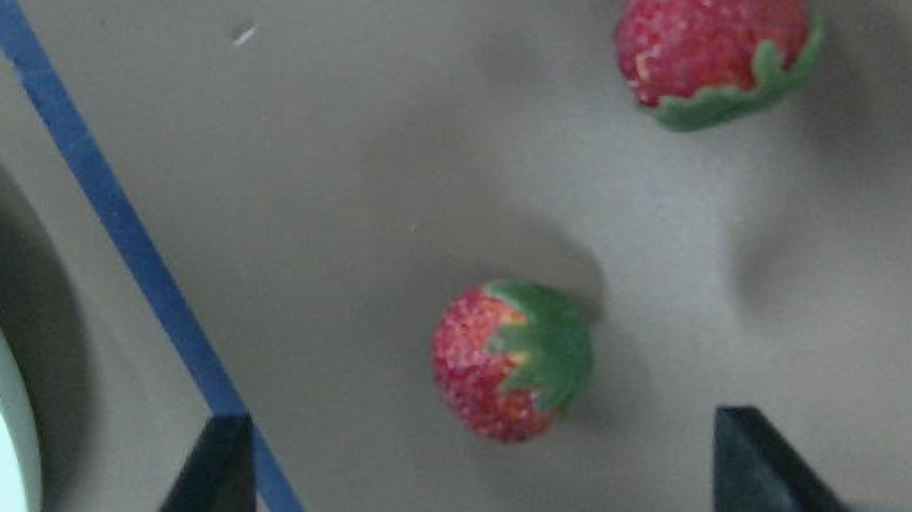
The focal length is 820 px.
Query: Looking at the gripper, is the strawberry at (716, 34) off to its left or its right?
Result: Right
